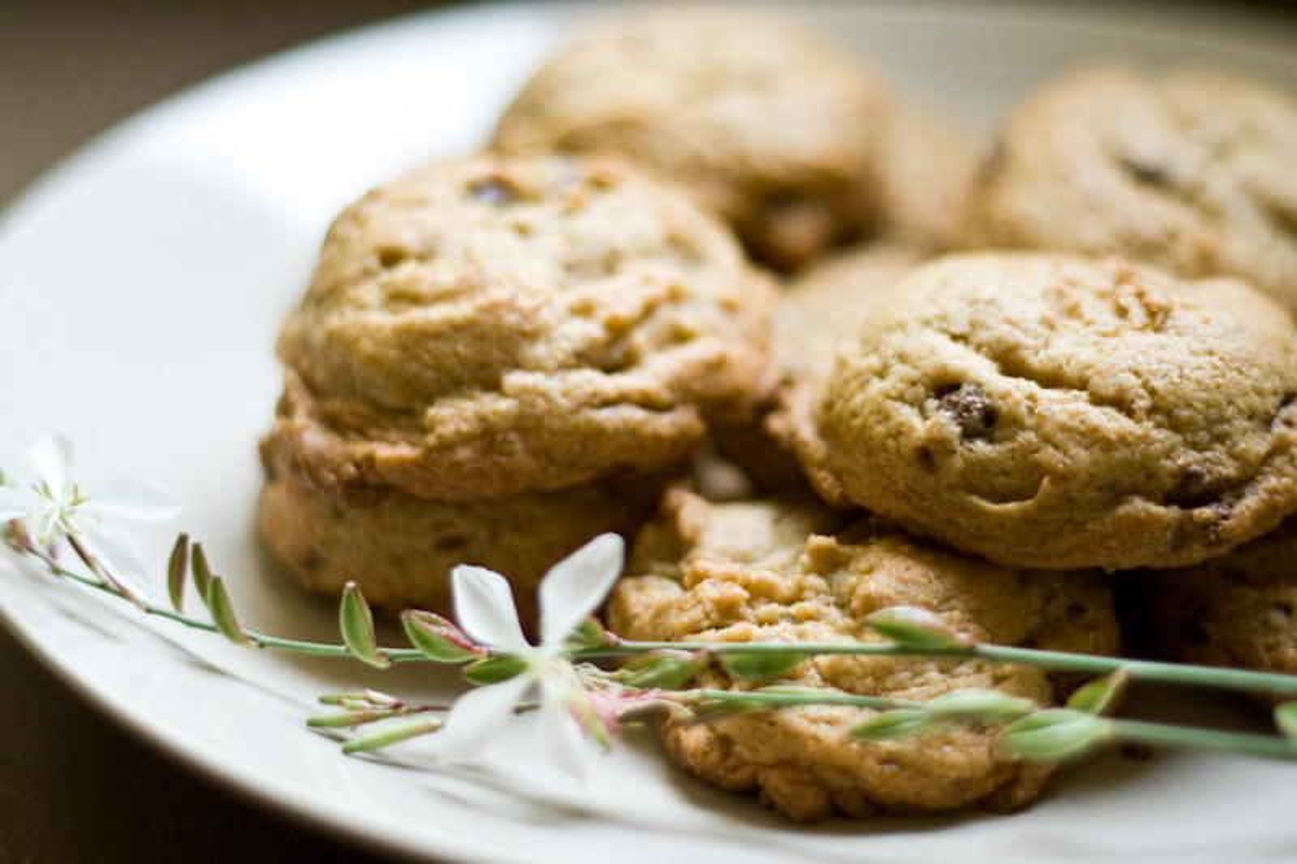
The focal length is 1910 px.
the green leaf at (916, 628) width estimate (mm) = 4
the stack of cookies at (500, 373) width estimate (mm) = 57
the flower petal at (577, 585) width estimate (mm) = 7
